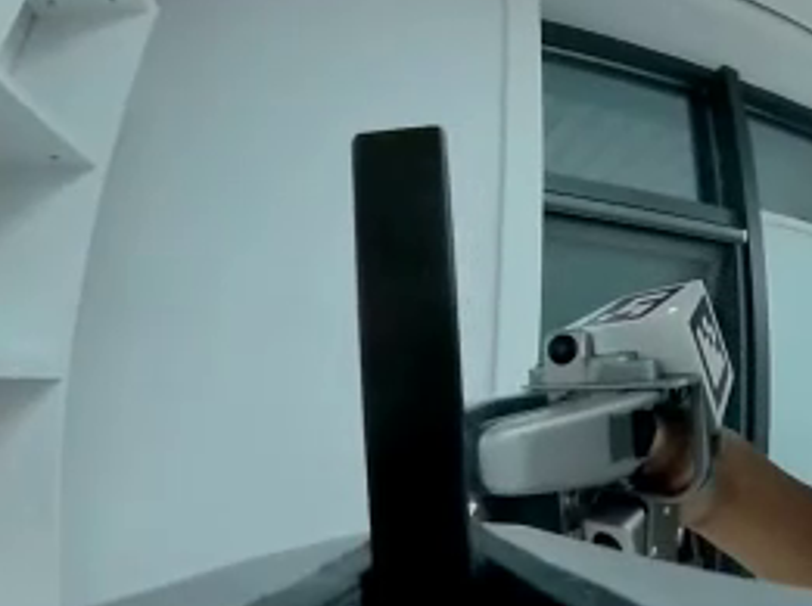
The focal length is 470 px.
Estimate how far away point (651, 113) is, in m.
1.570
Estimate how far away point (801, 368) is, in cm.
142.8
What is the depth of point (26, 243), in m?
0.583
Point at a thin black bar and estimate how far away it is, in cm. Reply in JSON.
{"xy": [406, 439], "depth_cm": 8.8}
